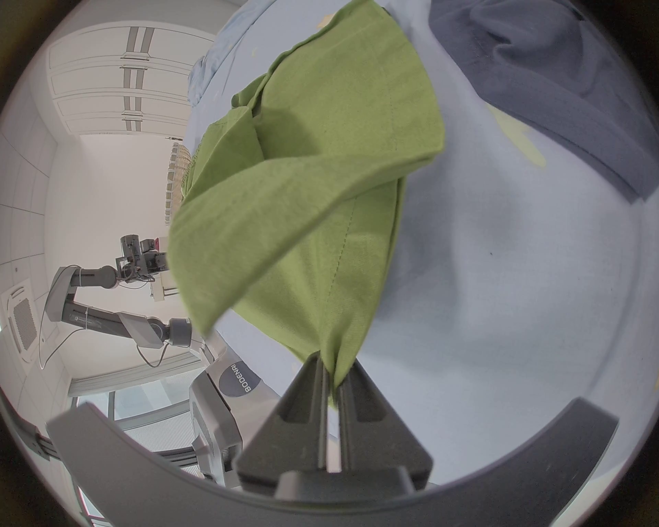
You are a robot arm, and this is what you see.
Q1. Could you check which is nearer to the camera, the spot at pixel (196,131) or the spot at pixel (401,233)?
A1. The spot at pixel (401,233) is nearer the lens.

Q2. Which of the spot at pixel (262,376) and the spot at pixel (471,322) is the camera farther from?
A2. The spot at pixel (262,376) is deeper.

Q3. Tell me the distance between the camera and the spot at pixel (213,379).
A3. The depth is 0.242 m.

Q4. Along the viewing direction, how far away is the spot at pixel (169,212)?
A4. I'd estimate 0.404 m.

